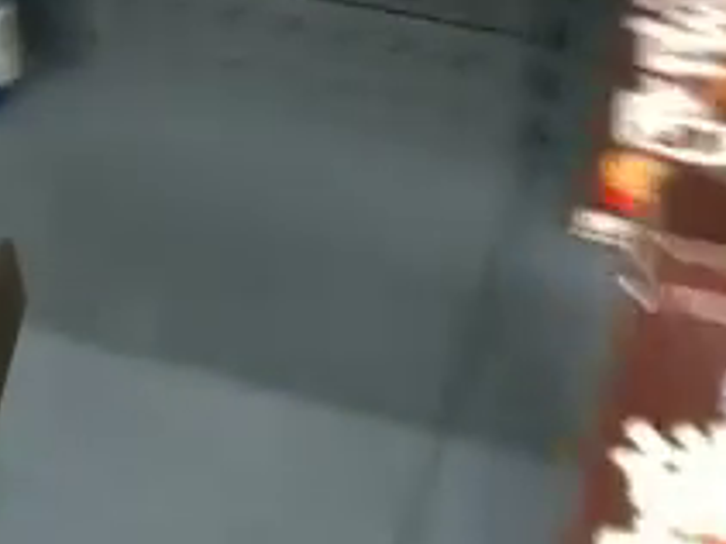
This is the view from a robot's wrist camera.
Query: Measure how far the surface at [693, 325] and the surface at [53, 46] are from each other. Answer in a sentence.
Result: The 3D distance between the surface at [693, 325] and the surface at [53, 46] comes to 14.3in.
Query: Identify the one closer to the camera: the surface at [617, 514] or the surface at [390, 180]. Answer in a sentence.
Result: Of the surface at [617, 514] and the surface at [390, 180], the one in front from the camera's view is the surface at [617, 514].
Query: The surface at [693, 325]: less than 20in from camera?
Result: Yes.
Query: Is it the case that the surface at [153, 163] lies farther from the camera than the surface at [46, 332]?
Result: Yes.
